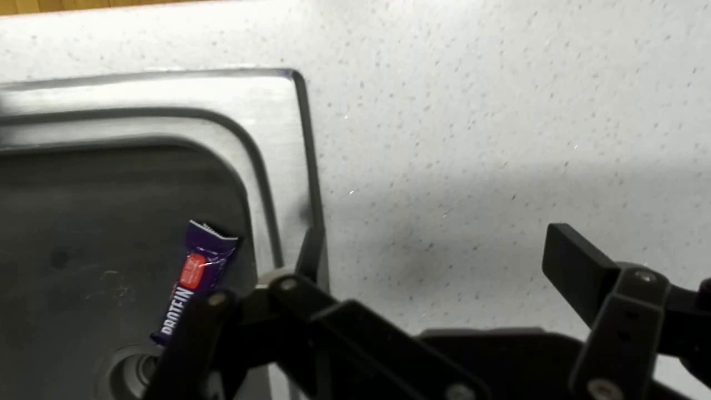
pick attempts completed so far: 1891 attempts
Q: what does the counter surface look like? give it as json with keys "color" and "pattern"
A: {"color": "white or light grey", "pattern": "speckled"}
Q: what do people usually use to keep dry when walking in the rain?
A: an umbrella or raincoat
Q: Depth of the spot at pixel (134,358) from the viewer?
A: ~46.4 cm
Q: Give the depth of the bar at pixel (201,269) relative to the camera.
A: ~41.1 cm
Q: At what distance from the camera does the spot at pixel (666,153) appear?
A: ~27.4 cm
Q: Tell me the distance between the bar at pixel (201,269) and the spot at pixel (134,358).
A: ~15.7 cm
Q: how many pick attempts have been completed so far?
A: 1891 attempts
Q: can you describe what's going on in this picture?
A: a robot gripper with black fingers is held over a pale speckled countertop next to a metal sink. a purple wrapped protein bar is lying in the sink near the drain. a bit of wood-colored surface shows at the top left corner.
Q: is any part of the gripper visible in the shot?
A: yes, it is
